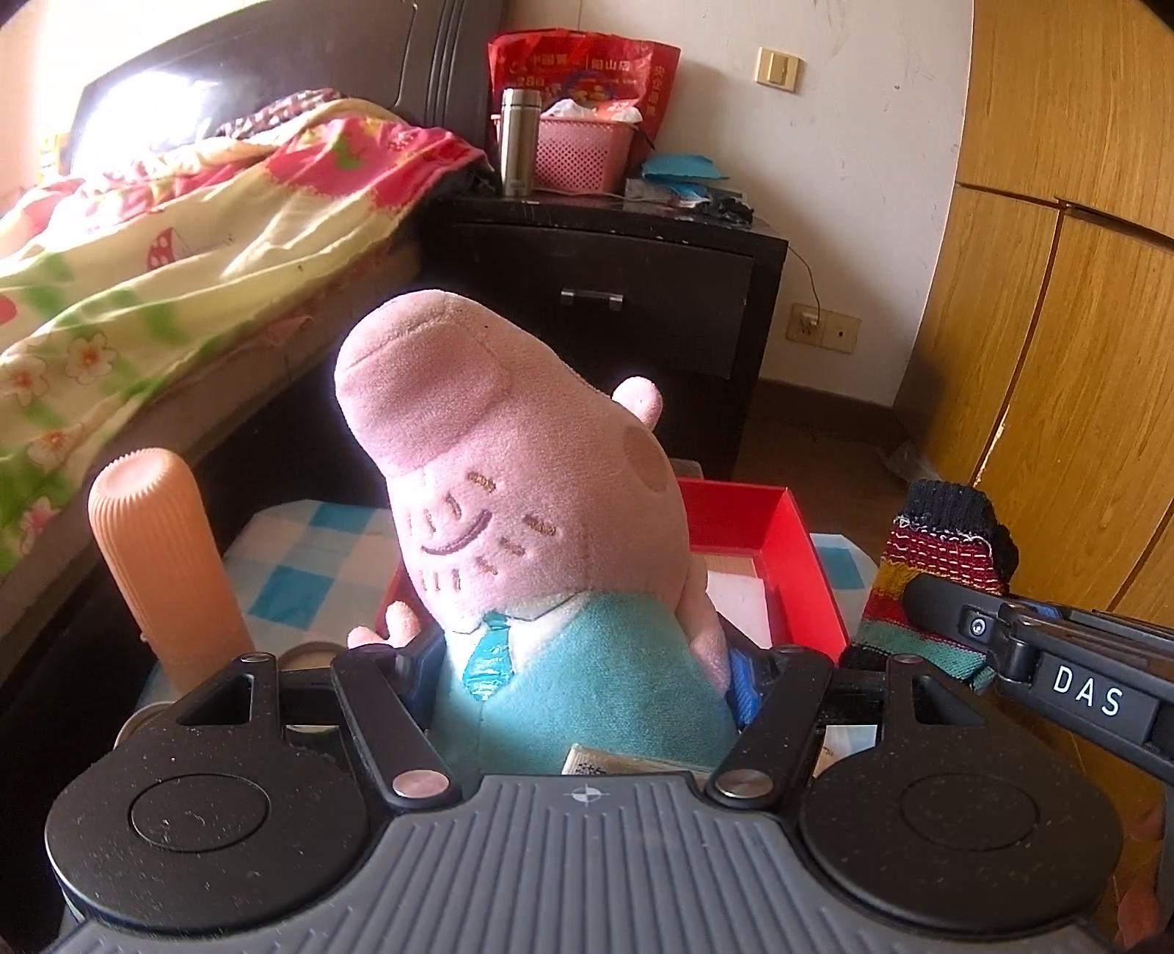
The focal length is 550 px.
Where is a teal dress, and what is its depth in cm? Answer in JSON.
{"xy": [617, 680], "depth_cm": 9.2}
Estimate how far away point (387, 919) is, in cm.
3.8
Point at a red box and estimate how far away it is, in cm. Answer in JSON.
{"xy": [756, 521], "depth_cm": 44.5}
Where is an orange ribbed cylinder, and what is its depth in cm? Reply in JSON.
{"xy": [148, 518], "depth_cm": 17.1}
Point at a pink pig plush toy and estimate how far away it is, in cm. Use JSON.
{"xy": [536, 494], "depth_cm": 9.9}
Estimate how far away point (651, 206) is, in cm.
76.7
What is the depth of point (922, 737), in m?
0.064
